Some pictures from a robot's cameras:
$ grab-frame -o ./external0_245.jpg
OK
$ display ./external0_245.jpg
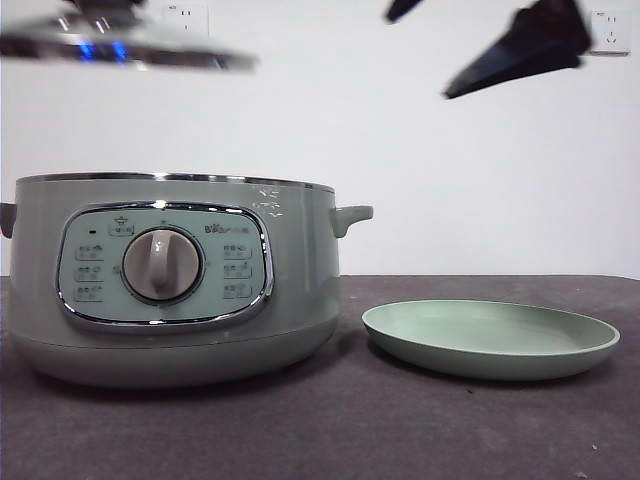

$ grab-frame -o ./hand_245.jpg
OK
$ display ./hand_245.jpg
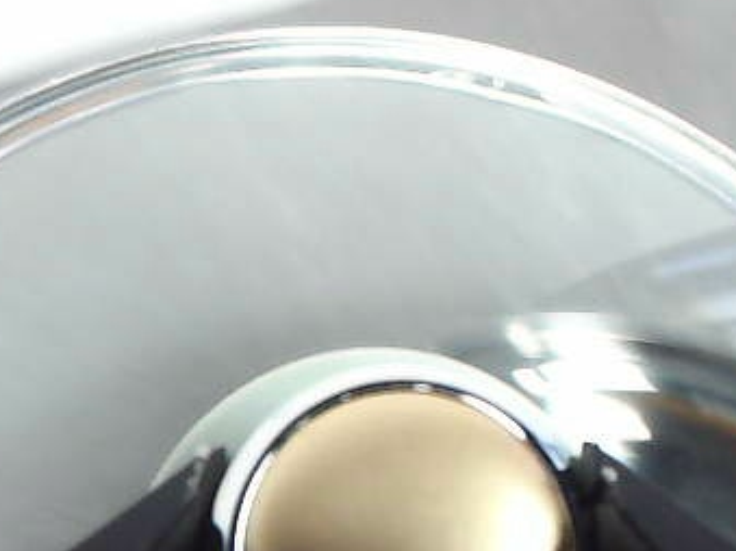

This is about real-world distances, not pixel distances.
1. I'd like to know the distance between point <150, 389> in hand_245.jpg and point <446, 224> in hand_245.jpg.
Around 7.3 inches, point to point.
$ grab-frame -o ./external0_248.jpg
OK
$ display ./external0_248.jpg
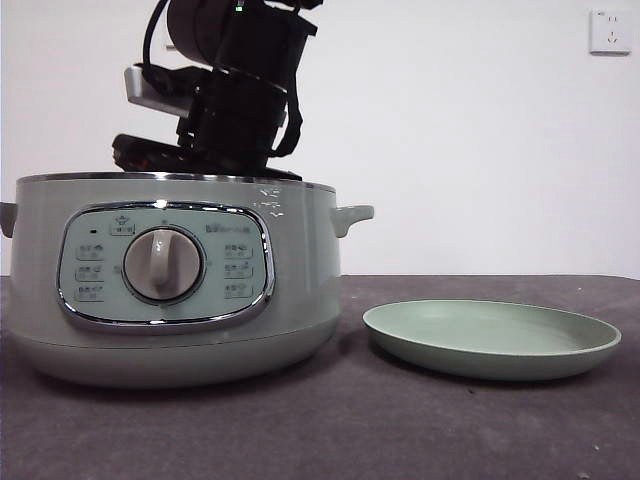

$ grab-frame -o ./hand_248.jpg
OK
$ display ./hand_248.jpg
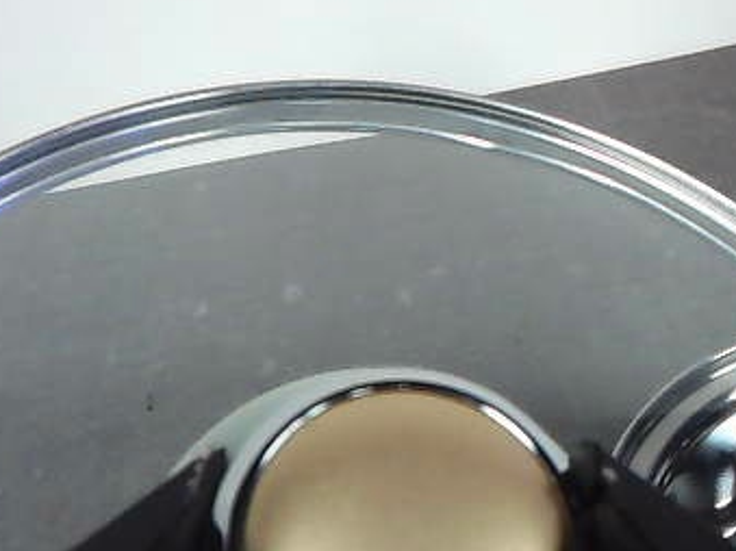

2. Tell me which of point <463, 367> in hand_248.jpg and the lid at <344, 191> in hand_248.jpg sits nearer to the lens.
The nearer one is point <463, 367> in hand_248.jpg.
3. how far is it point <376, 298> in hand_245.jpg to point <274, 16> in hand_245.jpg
Best guess: 10.8 inches.
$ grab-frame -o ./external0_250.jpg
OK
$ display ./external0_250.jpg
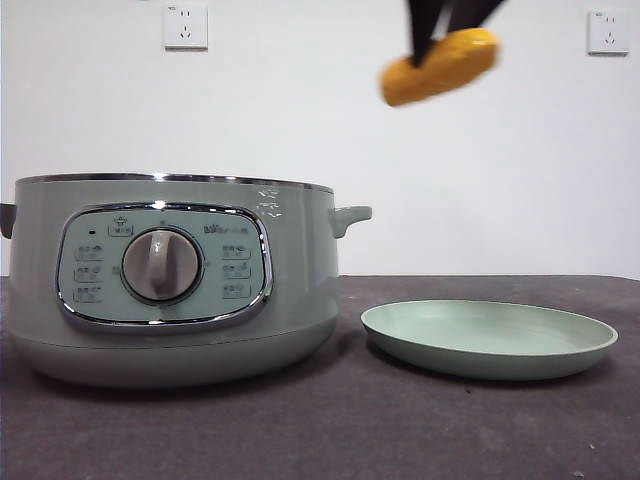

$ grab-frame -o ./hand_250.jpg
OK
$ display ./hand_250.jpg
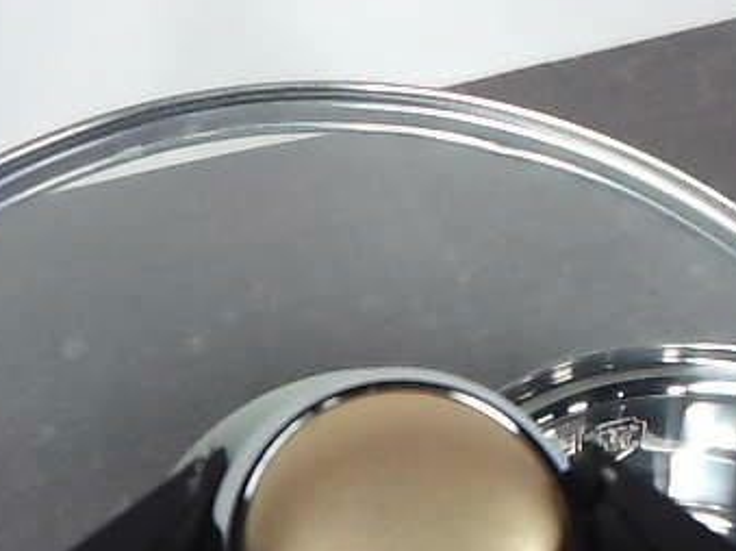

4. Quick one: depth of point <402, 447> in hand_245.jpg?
3.5 inches, roughly.
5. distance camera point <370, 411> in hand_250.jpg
Approximately 4.6 inches.
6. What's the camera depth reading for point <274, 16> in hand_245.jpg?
Depth: 27.8 inches.
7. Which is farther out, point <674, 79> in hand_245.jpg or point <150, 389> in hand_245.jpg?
I'd go with point <674, 79> in hand_245.jpg.
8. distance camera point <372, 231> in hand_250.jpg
Maybe 27.4 inches.
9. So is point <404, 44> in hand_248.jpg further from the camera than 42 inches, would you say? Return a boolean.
false
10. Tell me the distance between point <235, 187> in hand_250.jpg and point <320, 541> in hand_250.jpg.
They're about 26.2 inches apart.
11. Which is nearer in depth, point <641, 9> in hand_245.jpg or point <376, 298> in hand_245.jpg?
Point <376, 298> in hand_245.jpg sits closer.
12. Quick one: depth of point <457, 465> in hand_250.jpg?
I'd estimate 4.4 inches.
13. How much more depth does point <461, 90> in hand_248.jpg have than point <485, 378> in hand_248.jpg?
Around 8.0 inches deeper.
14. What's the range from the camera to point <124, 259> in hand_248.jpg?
Close to 29.7 inches.
